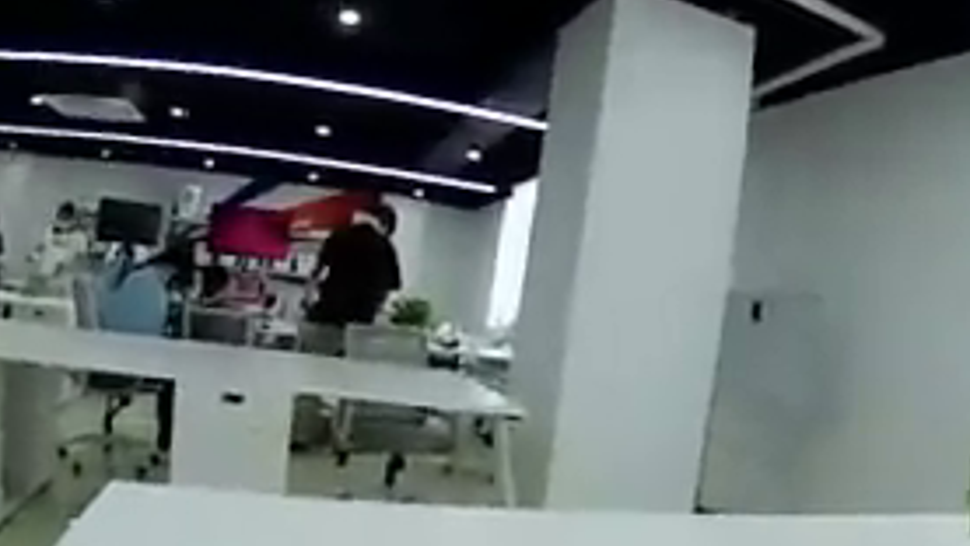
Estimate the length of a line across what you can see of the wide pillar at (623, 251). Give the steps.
True size ~ 87.2 cm
Edge pixels: (529, 238), (730, 267)
Apparent size = sqrt((730 - 529)**2 + (267 - 238)**2) = 203 px
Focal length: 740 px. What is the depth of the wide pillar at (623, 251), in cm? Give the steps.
Distance = focal length * true size / apparent size = 740 * 87.2 / 203 = 317.9 cm
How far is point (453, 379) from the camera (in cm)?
319.2
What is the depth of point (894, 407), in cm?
288.8
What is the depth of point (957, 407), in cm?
259.6
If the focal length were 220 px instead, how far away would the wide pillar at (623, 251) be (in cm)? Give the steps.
Distance = focal length * true size / apparent size = 220 * 87.2 / 203 = 94.5 cm
